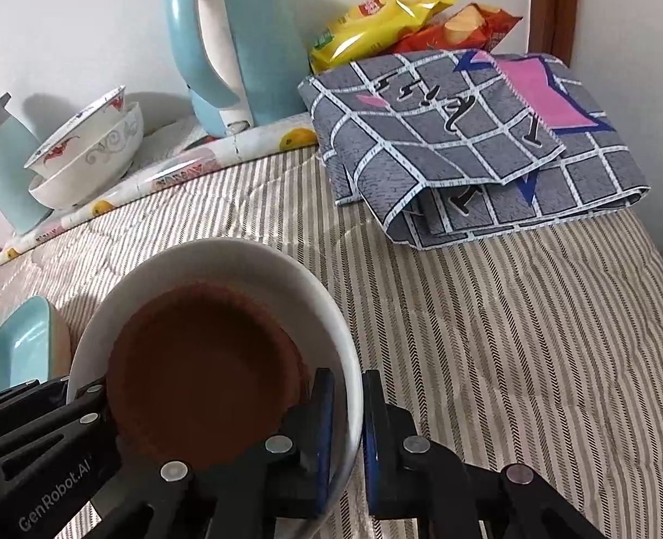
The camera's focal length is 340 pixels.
Input: Is the camera more than 20 centimeters away from point [209, 358]? Return a boolean.
Output: false
Input: I need to know: is point [533, 86] over 9 centimeters from the camera? Return a boolean.
Output: true
Input: Compute the depth of point [149, 269] in camera coordinates. Answer in cm. Number only.
Output: 13
Input: How far into the scene is point [475, 407], counting from the camera in cm? Number only.
Output: 16
Input: Point [398, 101]: more than 60 centimeters from the lens or not? Return a boolean.
Output: false
Input: Camera-to-point [608, 461] range in cm? Number only.
Output: 12
